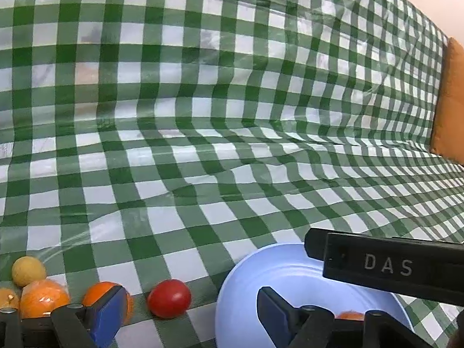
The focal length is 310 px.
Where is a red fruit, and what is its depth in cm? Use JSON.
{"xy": [169, 299], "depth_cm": 22.4}
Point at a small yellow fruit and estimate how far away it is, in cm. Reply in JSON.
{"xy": [27, 269], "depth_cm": 21.2}
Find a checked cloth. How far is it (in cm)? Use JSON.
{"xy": [134, 115], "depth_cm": 43.5}
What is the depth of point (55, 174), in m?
0.330
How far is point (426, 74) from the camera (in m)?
0.651
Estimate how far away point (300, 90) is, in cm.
51.7
